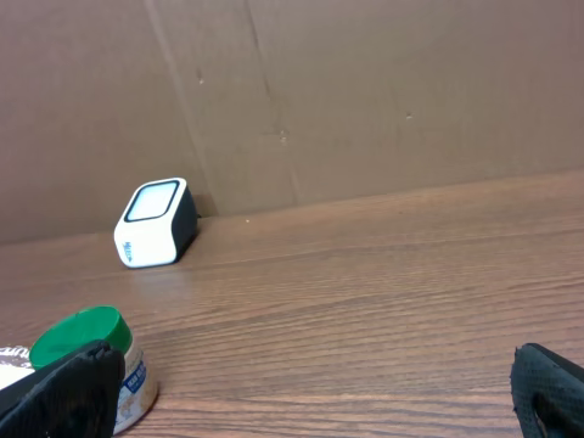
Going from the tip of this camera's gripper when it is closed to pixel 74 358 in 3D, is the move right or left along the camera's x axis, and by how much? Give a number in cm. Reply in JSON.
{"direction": "left", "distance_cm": 5.2}

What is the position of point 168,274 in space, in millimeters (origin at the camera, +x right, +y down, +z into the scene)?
(-167, 76, 554)

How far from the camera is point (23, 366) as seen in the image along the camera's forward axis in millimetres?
375

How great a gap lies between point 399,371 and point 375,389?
25 mm

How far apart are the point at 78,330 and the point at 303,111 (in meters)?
0.41

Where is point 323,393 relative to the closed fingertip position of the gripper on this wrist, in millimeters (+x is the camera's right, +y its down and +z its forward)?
(17, 103, 215)

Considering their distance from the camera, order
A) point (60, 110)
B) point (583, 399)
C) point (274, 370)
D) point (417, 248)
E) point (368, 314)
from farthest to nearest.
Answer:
point (60, 110), point (417, 248), point (368, 314), point (274, 370), point (583, 399)

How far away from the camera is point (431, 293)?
37.9 cm

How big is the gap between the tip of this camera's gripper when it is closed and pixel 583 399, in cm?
5.3

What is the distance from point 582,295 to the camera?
325 mm

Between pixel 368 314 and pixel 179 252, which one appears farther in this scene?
pixel 179 252

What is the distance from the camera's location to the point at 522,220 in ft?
1.48

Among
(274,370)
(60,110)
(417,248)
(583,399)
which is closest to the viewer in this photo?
(583,399)

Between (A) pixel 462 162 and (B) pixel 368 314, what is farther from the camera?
(A) pixel 462 162

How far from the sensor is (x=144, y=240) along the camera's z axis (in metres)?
0.57

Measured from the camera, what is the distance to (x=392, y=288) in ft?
1.32

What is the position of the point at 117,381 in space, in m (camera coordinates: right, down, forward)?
(-0.042, 0.039, 0.099)

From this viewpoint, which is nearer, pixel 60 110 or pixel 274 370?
pixel 274 370

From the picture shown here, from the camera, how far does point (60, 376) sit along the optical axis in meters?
0.08

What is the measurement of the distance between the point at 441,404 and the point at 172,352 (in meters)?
0.26

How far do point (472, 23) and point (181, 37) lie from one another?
40.3 centimetres

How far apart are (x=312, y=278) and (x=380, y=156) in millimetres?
240

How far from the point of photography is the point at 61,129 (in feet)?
2.31

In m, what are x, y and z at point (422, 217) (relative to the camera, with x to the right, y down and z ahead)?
(0.178, -0.002, 0.522)

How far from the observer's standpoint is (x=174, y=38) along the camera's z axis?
0.59 meters

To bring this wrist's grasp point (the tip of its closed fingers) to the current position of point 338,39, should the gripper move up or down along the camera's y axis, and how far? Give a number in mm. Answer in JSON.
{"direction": "up", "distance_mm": 281}

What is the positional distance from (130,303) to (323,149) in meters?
0.34
